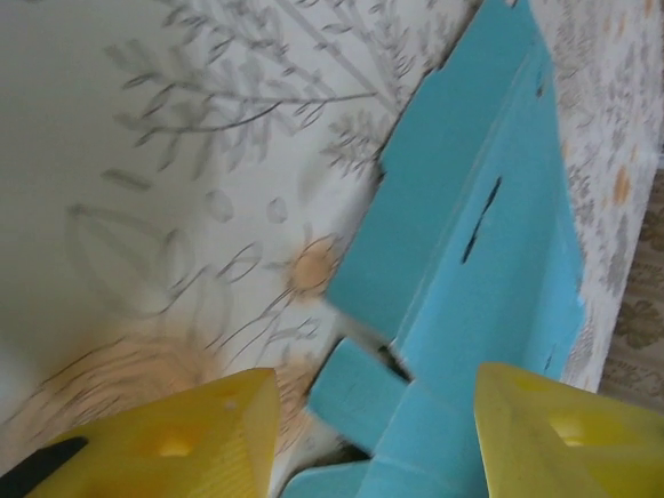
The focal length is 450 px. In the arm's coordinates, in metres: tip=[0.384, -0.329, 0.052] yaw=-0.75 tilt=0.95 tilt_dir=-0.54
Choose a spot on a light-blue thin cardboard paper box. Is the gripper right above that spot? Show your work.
Light-blue thin cardboard paper box: pixel (461, 268)
Going straight down, the gripper lands at: (276, 341)
Error right in the image ≈ 0.076 m
Error up in the image ≈ -0.003 m
Image right, in the arm's axes = (cos(yaw), sin(yaw)) = (cos(-0.75), sin(-0.75)) = (0.732, -0.682)
Image up, in the arm's axes = (-sin(yaw), cos(yaw)) = (0.682, 0.732)
Move = error right × image right + error up × image up = 0.076 × (0.732, -0.682) + (-0.003) × (0.682, 0.732) = (0.054, -0.054) m
Goal = tip + move = (0.384, -0.329) + (0.054, -0.054) = (0.438, -0.383) m
Length of the move = √(0.054² + (-0.054)²) = 0.076 m
Lined up (within 0.02 m)? 0.076 ≥ 0.02, so no
